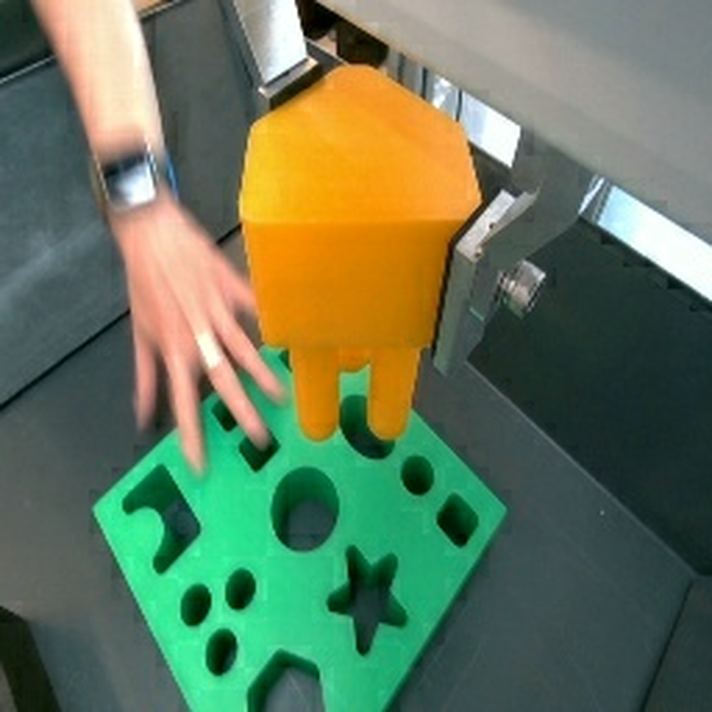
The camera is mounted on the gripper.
- What's the camera depth reading for point (666, 552) (inches)? Reply in plain English.
- Its depth is about 14 inches.
- What's the camera depth reading for the board @ (421, 571) (inches)? Reply in plain English.
- Its depth is about 12 inches.
- What's the camera depth reading for point (315, 343) (inches)? Reply in plain English.
- Its depth is about 6 inches.
- What's the camera depth reading for point (282, 438) (inches)? Reply in plain English.
- Its depth is about 14 inches.
- What's the camera depth reading for point (201, 641) (inches)? Reply in plain English.
- Its depth is about 11 inches.
- What's the camera depth reading for point (382, 599) (inches)? Reply in plain English.
- Its depth is about 14 inches.
- depth of point (691, 490)
(Unit: inches) Reply in plain English.
- Close to 13 inches.
